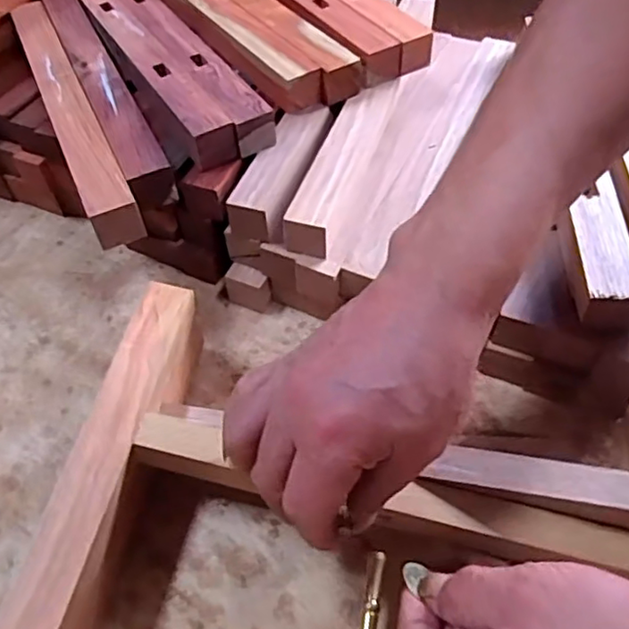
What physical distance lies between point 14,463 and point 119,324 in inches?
4.80

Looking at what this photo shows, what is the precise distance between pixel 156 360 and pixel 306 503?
14.0 centimetres

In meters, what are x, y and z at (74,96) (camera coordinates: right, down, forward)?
(-0.179, -0.163, 0.449)

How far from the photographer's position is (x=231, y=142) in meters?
0.431

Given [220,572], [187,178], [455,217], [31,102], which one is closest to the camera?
[455,217]

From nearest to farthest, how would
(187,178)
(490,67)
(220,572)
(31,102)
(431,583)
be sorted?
(431,583)
(220,572)
(187,178)
(31,102)
(490,67)

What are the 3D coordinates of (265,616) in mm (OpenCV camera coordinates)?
(-27, 162, 341)

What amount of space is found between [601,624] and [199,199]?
0.336 metres

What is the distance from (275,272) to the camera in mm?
443

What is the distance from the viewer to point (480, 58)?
1.874 feet

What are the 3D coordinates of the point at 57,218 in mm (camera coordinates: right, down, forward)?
(-228, -85, 537)

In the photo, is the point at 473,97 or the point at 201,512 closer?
the point at 201,512

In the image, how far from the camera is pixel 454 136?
0.500 metres

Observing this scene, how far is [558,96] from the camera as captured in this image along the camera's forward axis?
0.876 ft

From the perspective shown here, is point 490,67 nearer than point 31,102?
No

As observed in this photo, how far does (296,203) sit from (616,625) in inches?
11.06

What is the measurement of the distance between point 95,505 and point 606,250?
0.322 metres

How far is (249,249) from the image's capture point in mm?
442

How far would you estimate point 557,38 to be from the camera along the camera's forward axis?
0.277m

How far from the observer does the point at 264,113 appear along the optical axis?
1.405 feet

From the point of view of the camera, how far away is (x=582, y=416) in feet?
1.352

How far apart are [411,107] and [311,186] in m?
0.162
